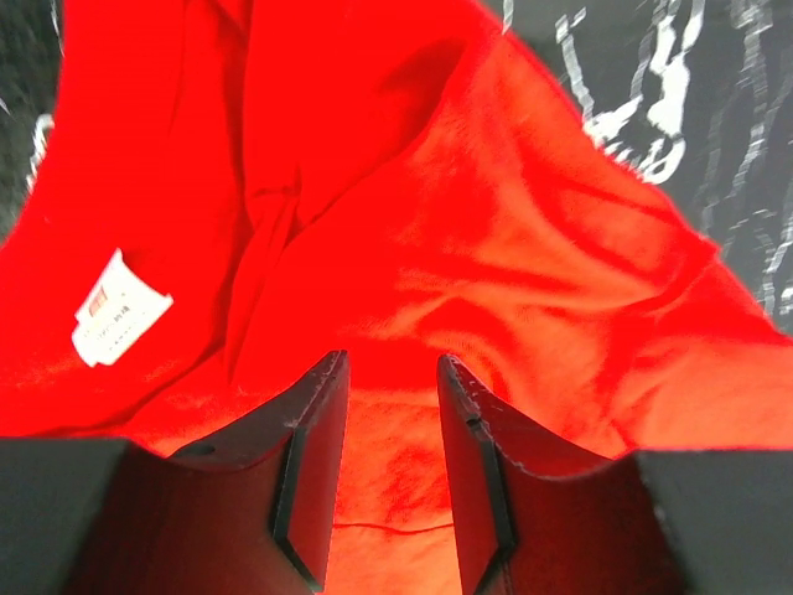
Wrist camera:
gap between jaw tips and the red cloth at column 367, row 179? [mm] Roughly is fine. The fingertips are 61 mm from the red cloth.
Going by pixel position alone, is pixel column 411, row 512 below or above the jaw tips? Pixel column 411, row 512 appears below the jaw tips in the photo.
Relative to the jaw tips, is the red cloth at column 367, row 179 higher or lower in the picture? In the picture, the red cloth at column 367, row 179 appears higher than the jaw tips.
